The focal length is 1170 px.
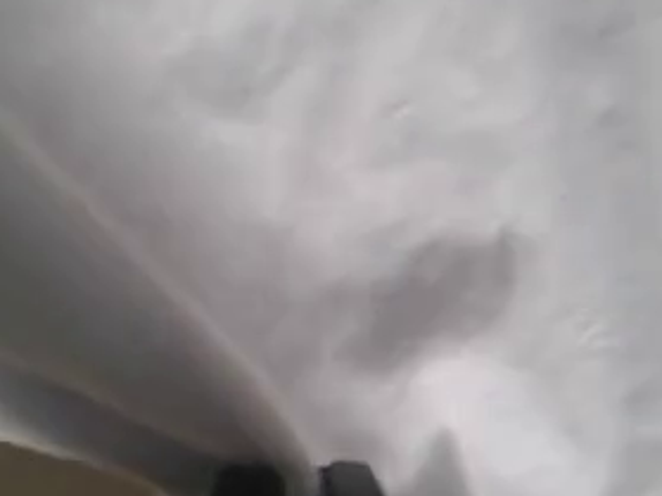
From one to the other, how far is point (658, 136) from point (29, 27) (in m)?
0.148

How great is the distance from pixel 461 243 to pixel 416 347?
23mm

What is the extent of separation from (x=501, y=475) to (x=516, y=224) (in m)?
0.053

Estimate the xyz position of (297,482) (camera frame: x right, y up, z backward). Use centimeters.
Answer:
(-0.3, -2.2, -11.1)

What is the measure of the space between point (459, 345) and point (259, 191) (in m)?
0.056

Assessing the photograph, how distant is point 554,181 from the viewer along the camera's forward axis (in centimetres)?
24.7

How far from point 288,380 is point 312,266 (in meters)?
0.022

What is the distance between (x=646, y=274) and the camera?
267 millimetres

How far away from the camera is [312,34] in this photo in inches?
8.36

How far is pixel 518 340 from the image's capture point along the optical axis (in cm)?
24.6

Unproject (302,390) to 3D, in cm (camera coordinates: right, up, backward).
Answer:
(-0.5, -2.7, -22.1)

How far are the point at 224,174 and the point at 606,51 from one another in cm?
9.5

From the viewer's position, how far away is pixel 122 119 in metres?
0.194

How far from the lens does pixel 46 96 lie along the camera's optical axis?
187 millimetres

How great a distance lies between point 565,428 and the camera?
0.845ft

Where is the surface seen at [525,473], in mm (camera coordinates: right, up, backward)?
(41, -48, -253)

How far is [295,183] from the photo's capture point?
0.216 m

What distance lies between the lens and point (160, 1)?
195 millimetres
